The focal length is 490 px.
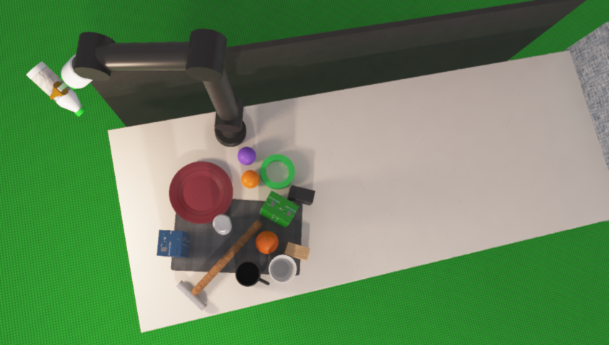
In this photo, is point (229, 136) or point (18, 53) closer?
point (229, 136)

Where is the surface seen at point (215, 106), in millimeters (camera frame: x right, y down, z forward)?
(-235, -175, 1287)

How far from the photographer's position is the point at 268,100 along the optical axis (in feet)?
6.750

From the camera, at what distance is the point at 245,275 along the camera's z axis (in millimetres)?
1540

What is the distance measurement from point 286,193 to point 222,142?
26.6 centimetres

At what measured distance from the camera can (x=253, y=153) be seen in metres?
1.567

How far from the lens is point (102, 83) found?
5.029ft

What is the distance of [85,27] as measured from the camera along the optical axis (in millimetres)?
2379

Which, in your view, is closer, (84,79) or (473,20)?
(84,79)

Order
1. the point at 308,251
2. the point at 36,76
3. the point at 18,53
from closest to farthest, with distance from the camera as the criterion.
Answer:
the point at 36,76 → the point at 308,251 → the point at 18,53

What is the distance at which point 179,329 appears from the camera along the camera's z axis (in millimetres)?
2180

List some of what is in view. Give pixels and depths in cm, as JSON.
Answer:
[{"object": "box", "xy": [279, 209], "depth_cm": 143.1}, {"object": "cup", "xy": [282, 269], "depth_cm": 155.8}, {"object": "block", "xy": [296, 251], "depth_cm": 153.8}, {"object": "can", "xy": [222, 224], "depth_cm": 143.2}]

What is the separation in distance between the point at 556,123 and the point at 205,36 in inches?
53.90

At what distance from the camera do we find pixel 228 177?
1577 mm

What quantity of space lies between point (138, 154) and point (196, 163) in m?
0.187

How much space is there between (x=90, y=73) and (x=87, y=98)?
1.331 meters

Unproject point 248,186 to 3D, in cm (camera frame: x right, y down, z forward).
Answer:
(-17.7, 4.5, 155.8)

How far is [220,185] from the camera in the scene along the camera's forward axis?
1580 mm
